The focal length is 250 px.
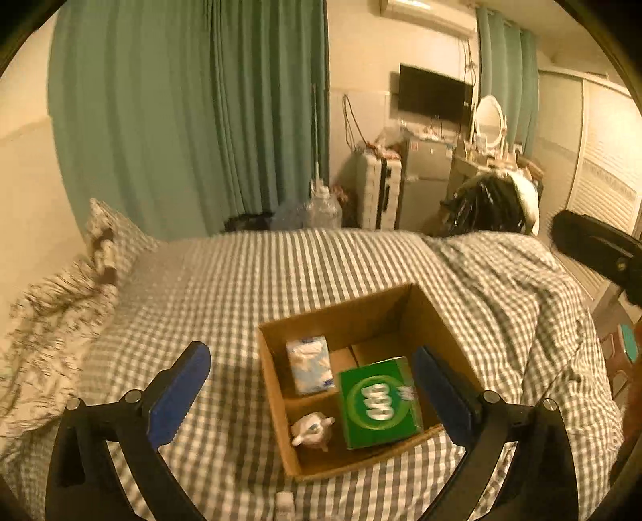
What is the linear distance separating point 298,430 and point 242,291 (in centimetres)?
30.1

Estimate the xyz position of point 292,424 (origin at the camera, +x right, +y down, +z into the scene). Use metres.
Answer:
(-0.026, 0.198, 0.282)

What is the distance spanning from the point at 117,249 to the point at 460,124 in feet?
8.256

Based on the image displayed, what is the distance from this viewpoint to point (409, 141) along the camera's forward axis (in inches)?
58.58

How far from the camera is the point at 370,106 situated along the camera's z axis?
1648 mm

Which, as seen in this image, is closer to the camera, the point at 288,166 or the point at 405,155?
the point at 405,155

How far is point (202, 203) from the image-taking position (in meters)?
1.541

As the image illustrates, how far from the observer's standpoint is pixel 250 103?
5.383ft

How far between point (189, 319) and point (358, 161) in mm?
1778

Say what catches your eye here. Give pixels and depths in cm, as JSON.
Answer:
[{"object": "small white figurine", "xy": [312, 431], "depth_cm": 23.4}, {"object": "checked duvet", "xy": [240, 289], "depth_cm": 48.0}, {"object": "open cardboard box", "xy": [433, 320], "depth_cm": 28.6}, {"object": "blue-white Vinda tissue pack", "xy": [309, 364], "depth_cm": 30.9}]

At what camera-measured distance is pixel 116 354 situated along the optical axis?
0.297 m

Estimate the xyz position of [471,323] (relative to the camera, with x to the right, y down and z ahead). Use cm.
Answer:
(30.8, 9.4, 39.8)

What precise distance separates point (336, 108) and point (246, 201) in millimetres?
1165

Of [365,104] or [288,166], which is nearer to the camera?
[365,104]

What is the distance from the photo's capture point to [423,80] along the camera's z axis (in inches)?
55.47

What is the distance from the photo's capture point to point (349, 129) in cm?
178.5

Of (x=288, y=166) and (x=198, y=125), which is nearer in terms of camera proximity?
(x=198, y=125)

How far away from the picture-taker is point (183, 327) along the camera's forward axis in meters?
0.402
